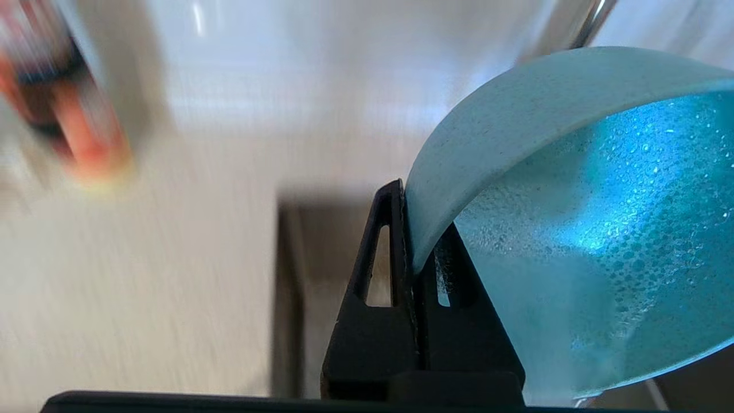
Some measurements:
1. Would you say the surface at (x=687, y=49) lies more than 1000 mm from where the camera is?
no
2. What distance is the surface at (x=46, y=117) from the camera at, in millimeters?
269
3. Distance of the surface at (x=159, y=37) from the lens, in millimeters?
346
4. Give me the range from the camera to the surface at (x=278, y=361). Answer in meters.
0.264
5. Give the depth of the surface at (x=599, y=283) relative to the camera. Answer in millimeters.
144
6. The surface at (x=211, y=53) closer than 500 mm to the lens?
yes
